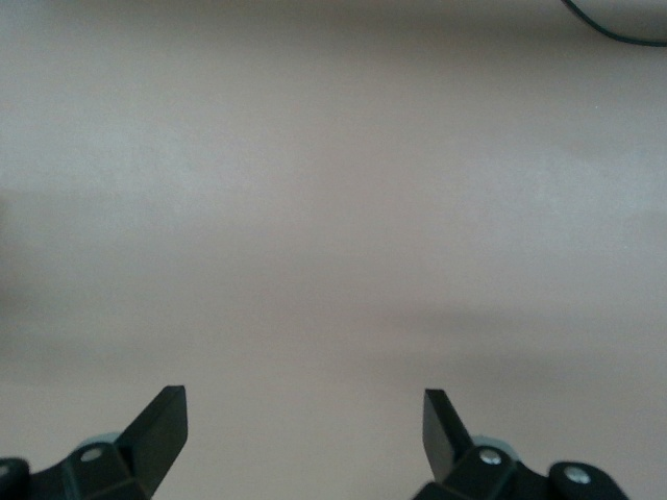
the spot at pixel (x=380, y=92) depth (from camera): 53.1cm
the spot at pixel (x=287, y=404) depth (from camera): 54.9cm
the spot at pixel (x=345, y=17) depth (from camera): 52.4cm
the spot at pixel (x=460, y=429) depth (from camera): 11.8cm
the spot at pixel (x=103, y=373) depth (from camera): 53.8cm
the spot at pixel (x=229, y=438) depth (from camera): 54.9cm
